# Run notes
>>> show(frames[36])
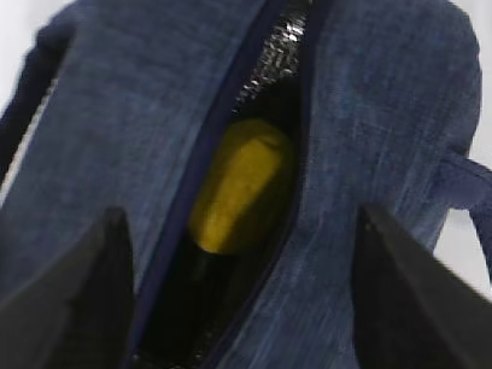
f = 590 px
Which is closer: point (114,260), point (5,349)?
point (5,349)
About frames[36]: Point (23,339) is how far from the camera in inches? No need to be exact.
3
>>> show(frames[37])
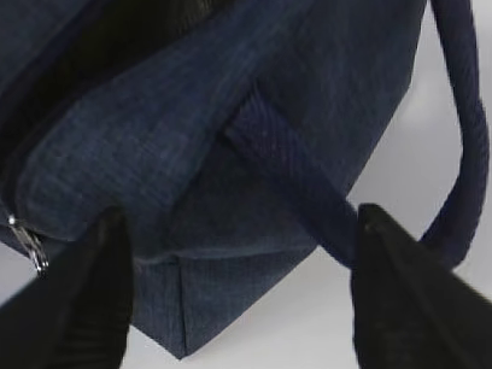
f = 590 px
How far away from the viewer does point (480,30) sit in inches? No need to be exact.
15
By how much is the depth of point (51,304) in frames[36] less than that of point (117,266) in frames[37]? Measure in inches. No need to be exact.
1
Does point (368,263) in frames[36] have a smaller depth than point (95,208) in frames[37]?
Yes
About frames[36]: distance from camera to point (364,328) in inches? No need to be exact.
5
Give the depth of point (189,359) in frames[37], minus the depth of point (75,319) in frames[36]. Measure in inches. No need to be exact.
9
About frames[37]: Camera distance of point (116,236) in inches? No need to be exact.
4
